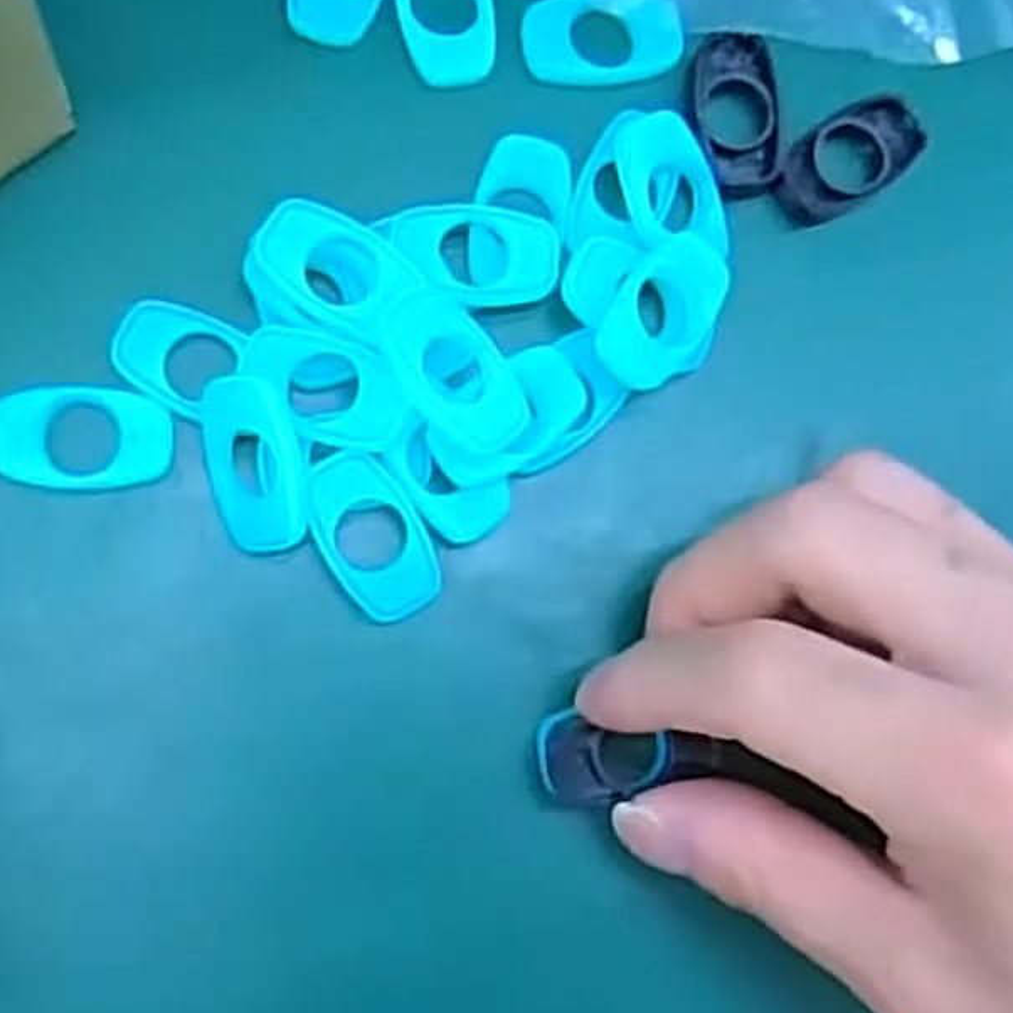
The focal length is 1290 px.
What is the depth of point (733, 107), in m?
0.258
